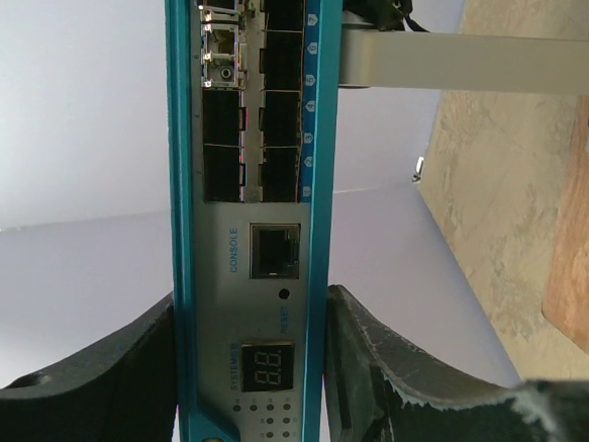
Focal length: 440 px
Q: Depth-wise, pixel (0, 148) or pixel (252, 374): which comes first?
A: Pixel (252, 374)
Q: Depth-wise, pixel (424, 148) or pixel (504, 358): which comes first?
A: Pixel (504, 358)
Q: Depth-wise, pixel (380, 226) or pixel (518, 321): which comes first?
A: Pixel (518, 321)
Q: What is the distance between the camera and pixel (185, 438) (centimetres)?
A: Approximately 12.4 centimetres
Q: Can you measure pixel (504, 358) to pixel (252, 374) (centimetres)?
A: Approximately 54.8 centimetres
